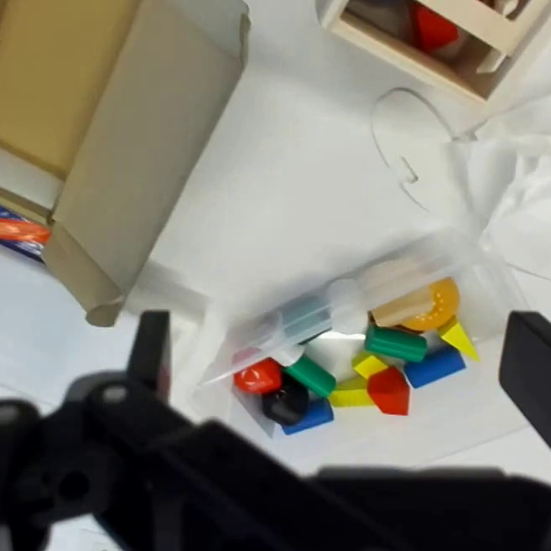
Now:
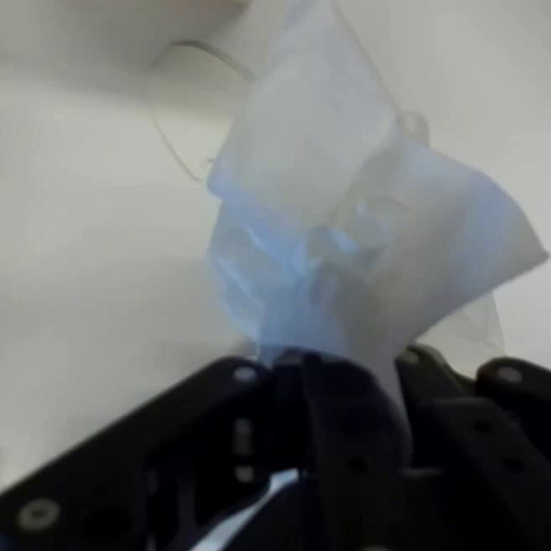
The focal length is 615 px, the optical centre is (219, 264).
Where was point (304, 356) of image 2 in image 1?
on the gripper
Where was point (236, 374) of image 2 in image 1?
on the gripper
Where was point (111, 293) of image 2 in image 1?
[314, 222]
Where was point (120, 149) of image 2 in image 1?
[346, 141]
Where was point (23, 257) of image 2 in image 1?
[269, 192]
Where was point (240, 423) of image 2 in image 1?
on the gripper
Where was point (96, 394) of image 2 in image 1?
[287, 279]
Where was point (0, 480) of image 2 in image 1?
[212, 317]
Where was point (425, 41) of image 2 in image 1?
[547, 113]
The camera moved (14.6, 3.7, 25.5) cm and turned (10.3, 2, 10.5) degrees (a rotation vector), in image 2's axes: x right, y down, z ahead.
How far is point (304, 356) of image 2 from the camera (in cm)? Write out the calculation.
Same point in image 1: it moves with the camera, so can't triangulate
Estimated depth ≈ 13.1 cm
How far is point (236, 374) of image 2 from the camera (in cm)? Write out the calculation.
Same point in image 1: it moves with the camera, so can't triangulate
Estimated depth ≈ 11.9 cm
